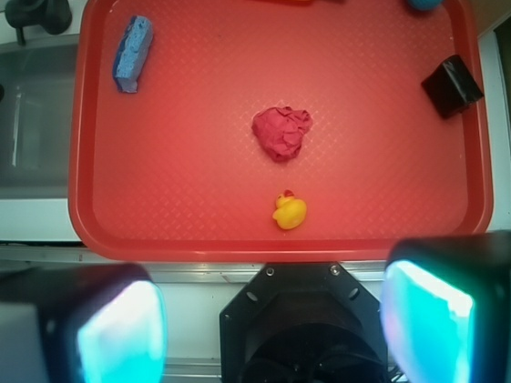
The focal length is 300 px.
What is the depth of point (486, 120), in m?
0.296
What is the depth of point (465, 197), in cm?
30.2
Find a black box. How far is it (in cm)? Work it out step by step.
Position in the image: (452, 87)
Edges: (438, 66), (464, 109)
Size in pixels = √((464 - 438)² + (109 - 66)²) = 50 px
Actual size ≈ 4.7 cm
Depth = focal length × actual size / size in pixels = 300 × 4.7 / 50 = 28.2 cm
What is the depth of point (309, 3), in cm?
31.8
